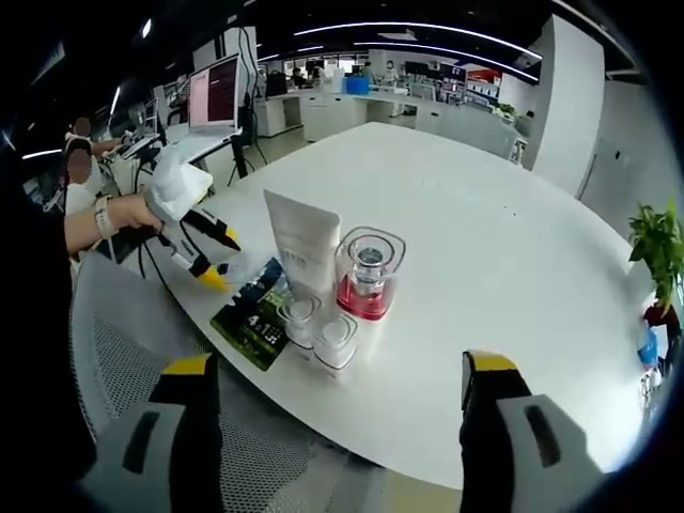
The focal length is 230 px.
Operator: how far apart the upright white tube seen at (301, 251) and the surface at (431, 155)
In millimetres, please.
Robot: 727
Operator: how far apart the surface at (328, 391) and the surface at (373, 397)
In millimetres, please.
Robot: 48
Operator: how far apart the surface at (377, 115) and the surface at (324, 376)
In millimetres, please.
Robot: 3275
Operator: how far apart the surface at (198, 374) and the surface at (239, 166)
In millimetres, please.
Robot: 817
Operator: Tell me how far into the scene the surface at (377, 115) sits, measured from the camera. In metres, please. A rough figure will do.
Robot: 2.69
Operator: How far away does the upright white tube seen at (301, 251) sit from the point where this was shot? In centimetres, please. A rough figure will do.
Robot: 15
